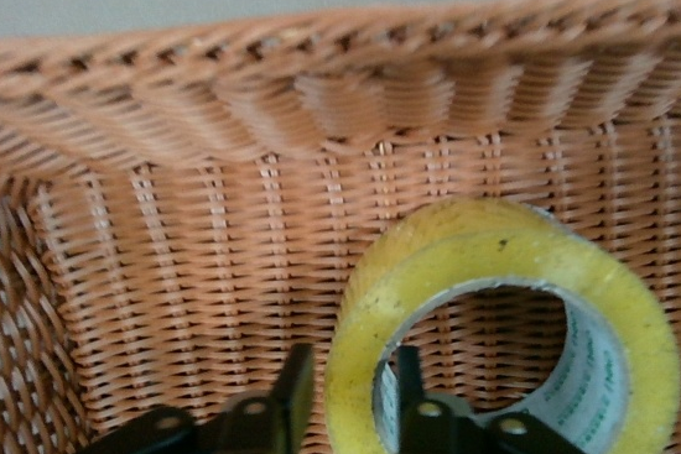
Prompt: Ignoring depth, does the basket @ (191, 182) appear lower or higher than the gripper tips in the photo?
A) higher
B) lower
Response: A

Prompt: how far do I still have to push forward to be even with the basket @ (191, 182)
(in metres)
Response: 0.030 m

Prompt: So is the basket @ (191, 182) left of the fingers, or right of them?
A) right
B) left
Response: B

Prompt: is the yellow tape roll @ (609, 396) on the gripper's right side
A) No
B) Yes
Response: B

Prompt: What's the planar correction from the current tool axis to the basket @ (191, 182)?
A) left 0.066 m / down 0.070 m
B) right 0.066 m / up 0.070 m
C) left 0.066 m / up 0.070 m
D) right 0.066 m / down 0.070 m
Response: C

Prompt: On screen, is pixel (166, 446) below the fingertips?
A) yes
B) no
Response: A

